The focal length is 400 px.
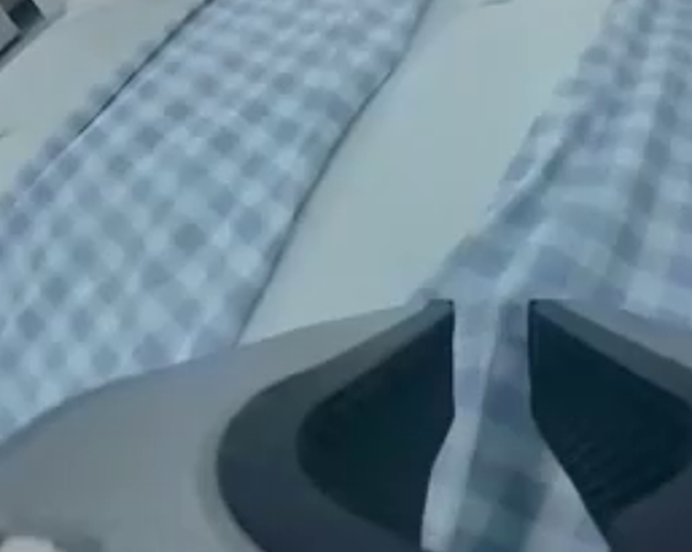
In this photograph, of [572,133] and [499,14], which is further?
[499,14]

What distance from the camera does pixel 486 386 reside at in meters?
0.128

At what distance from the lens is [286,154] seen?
0.582 ft

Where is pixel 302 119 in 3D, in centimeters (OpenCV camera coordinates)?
(-2.2, -6.8, 18.1)

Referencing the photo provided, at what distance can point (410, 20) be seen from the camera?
18.4 cm

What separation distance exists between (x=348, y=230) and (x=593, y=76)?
0.430ft

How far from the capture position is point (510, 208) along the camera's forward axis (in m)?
0.143

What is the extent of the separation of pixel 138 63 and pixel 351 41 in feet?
0.506

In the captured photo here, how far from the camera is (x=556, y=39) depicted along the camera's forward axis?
0.159 m

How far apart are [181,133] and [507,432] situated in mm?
194

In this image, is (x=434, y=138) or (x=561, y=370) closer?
(x=561, y=370)

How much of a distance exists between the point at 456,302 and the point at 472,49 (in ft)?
0.415

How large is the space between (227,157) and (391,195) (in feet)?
0.266

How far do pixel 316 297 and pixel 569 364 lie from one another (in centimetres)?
9.2

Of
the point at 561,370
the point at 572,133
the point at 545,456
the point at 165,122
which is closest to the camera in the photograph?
the point at 561,370

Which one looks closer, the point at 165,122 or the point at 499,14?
the point at 499,14

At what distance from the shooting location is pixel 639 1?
0.484ft

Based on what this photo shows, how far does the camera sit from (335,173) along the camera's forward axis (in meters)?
0.173

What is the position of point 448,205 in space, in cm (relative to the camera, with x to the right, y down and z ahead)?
(3.8, -2.5, 15.2)

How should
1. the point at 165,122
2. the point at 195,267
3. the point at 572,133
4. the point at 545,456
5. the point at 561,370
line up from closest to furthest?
1. the point at 561,370
2. the point at 545,456
3. the point at 572,133
4. the point at 195,267
5. the point at 165,122

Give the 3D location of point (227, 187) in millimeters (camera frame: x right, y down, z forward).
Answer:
(-53, -36, 184)

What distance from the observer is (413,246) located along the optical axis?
0.500 ft

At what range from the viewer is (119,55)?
266 mm
